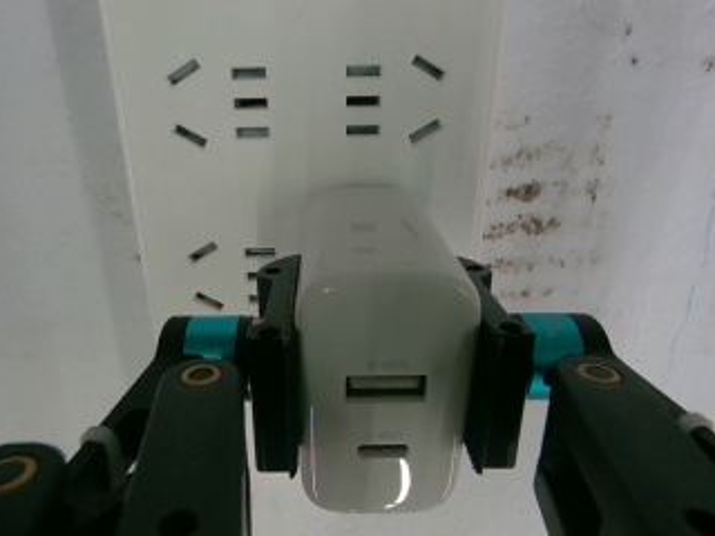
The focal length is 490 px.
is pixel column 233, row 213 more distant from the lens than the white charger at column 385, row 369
yes
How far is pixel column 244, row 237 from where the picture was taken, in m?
0.116 meters
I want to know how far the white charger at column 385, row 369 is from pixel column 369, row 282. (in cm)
1.6 centimeters
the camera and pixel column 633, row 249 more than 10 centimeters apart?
yes
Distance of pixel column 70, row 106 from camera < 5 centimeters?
no
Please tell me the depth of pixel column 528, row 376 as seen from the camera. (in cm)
8.2 centimeters
